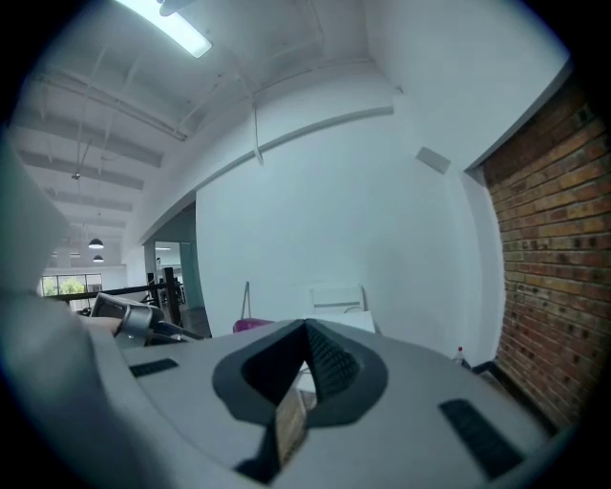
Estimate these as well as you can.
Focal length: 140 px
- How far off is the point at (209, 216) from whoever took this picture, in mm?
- 1372 mm
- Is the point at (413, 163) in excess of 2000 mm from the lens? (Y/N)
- N
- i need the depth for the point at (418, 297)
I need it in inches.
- 29.6 in
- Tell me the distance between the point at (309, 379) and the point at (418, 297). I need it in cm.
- 80.0 cm
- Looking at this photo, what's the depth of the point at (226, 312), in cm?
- 125.6 cm
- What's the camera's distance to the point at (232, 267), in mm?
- 1232 mm
